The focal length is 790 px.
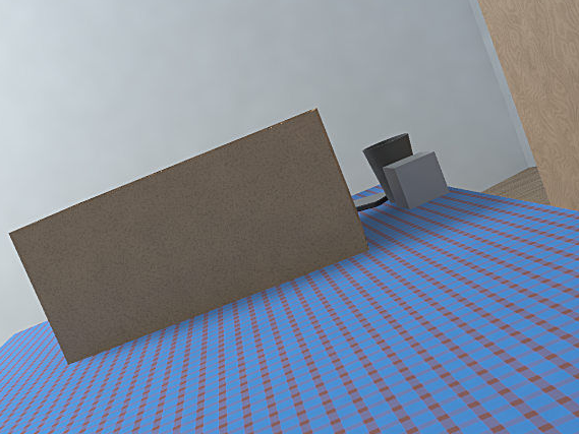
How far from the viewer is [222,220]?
0.90 m

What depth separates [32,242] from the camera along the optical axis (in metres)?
0.91

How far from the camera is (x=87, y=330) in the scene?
0.92 metres

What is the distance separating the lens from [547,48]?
1.21 meters

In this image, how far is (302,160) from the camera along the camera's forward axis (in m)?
0.88

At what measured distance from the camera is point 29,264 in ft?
3.00

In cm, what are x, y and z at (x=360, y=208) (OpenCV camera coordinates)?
(10.8, -1.2, 119.2)

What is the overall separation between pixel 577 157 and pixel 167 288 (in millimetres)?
721

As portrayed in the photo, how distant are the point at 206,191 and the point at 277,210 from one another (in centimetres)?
8.4

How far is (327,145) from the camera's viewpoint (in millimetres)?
879

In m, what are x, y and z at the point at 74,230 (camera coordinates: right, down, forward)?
(-0.247, 0.015, 0.906)

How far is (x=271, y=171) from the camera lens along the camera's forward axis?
88.6 centimetres

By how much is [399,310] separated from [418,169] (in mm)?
447

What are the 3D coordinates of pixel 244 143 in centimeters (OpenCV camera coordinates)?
(-5.0, -8.2, 88.3)

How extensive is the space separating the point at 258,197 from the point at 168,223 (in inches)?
4.25

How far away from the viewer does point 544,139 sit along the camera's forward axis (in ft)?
4.47

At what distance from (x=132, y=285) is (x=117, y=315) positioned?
0.04 metres

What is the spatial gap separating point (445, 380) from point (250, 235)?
0.47 meters
